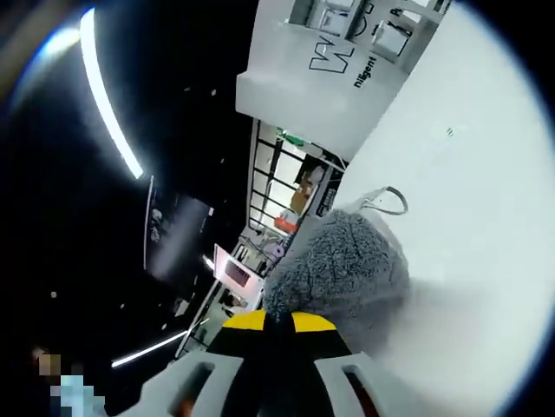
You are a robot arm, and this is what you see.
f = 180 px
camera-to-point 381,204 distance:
0.364 metres
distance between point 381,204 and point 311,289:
0.344 metres
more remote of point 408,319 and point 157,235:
Point 157,235
